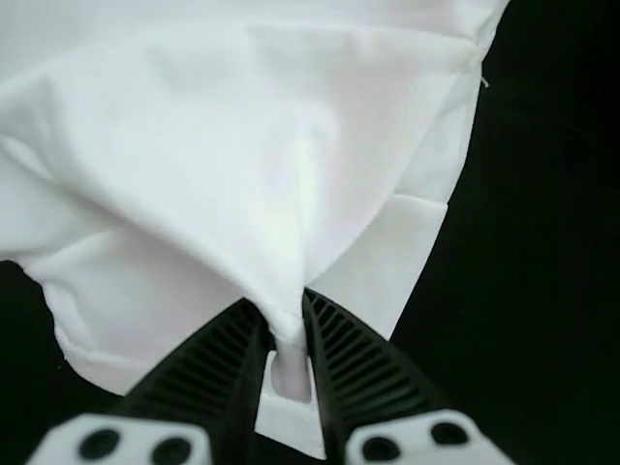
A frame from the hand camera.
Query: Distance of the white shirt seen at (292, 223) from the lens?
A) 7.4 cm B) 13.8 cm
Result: B) 13.8 cm
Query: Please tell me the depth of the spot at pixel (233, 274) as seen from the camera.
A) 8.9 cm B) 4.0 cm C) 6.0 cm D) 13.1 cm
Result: D) 13.1 cm
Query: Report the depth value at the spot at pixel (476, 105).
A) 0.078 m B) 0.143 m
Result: B) 0.143 m
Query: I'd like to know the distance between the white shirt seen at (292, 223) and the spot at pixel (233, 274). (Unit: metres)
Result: 0.024 m
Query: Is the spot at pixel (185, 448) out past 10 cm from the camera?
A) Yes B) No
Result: B) No
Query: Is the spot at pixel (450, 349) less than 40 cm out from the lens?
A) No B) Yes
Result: B) Yes
